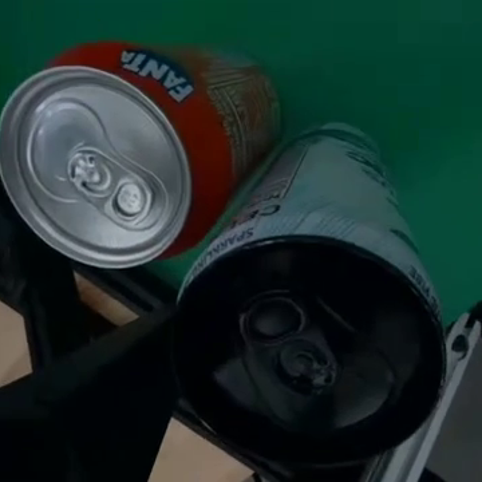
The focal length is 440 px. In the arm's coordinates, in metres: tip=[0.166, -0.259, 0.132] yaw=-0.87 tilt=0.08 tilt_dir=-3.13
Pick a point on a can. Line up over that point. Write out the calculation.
Can: at (139, 126)
Where the gripper would land: (333, 320)
Gap right in the image ≈ -0.046 m
Gap up in the image ≈ 0.046 m
Image right, in the arm's axes = (cos(yaw), sin(yaw)) = (cos(-0.87), sin(-0.87)) = (0.645, -0.764)
Image up, in the arm's axes = (-sin(yaw), cos(yaw)) = (0.764, 0.645)
Move = gap right × image right + gap up × image up = -0.046 × (0.645, -0.764) + 0.046 × (0.764, 0.645) = (0.005, 0.065) m
New position = tip + move = (0.166, -0.259) + (0.005, 0.065) = (0.171, -0.194) m
Distance to move = √(0.005² + 0.065²) = 0.065 m
Lined up to begin with (within 0.02 m)? 0.065 ≥ 0.02, so no
